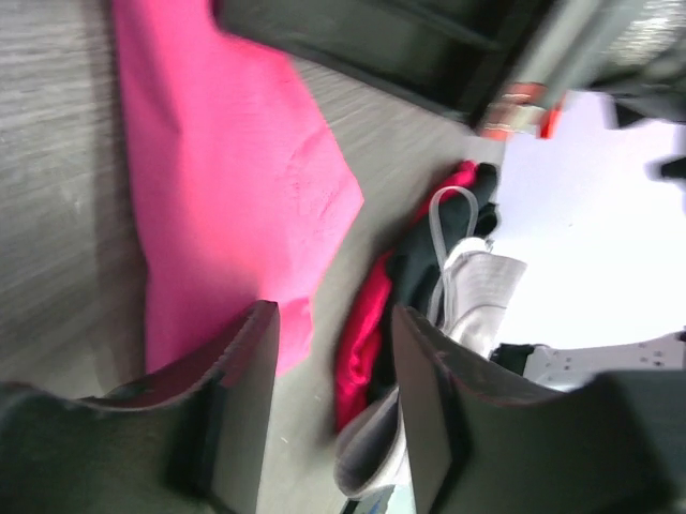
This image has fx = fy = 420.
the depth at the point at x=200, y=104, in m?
0.111 m
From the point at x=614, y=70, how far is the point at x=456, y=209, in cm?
20.3 cm
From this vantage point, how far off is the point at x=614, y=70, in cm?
14.4 cm
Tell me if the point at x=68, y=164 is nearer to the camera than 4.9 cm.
no
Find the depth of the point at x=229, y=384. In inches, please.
3.3 in
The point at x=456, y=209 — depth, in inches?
13.6 in
